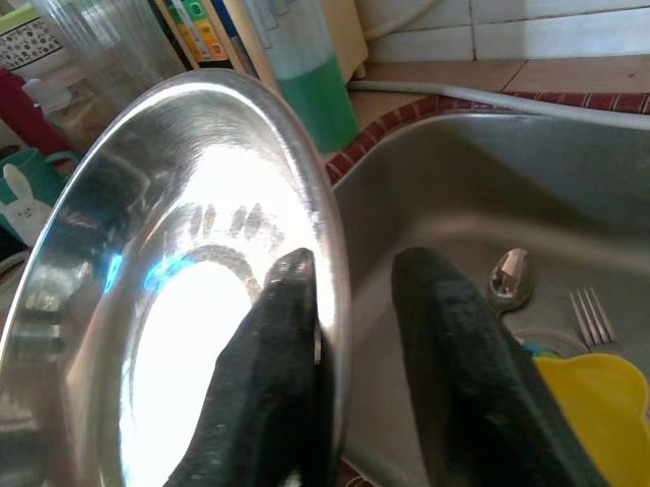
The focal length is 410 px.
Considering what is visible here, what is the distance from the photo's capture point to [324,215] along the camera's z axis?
0.09 metres

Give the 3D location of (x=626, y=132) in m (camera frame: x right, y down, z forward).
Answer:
(0.218, -0.076, 0.294)

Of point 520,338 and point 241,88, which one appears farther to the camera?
point 520,338

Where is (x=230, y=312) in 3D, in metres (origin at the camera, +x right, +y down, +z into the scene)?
(-0.034, 0.027, 0.148)

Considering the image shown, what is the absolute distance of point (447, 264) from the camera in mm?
88

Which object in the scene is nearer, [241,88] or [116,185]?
[241,88]

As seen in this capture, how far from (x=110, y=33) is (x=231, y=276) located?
33.8 centimetres

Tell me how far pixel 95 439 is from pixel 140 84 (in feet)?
1.11

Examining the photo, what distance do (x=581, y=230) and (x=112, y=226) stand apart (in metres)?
0.38

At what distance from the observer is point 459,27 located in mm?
411

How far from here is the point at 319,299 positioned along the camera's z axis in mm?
78

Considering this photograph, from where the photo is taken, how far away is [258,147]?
14.3cm

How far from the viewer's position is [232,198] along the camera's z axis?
0.16m

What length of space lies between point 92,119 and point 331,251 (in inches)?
17.47

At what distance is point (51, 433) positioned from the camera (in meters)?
0.17

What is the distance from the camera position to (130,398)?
0.561 ft

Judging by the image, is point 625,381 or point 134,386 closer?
point 134,386
